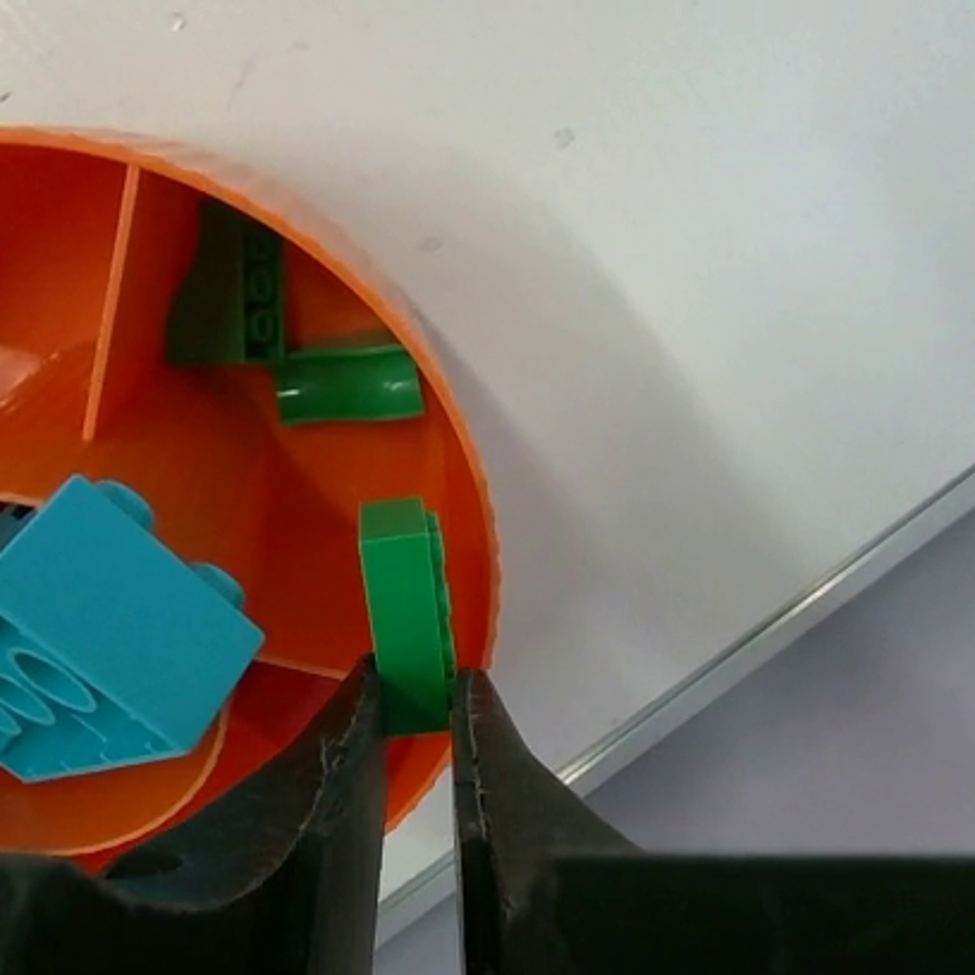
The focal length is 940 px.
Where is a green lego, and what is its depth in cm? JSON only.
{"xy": [400, 543], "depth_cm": 12.8}
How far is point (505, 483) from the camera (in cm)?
25.3
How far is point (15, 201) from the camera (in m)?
0.194
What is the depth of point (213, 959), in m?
0.048
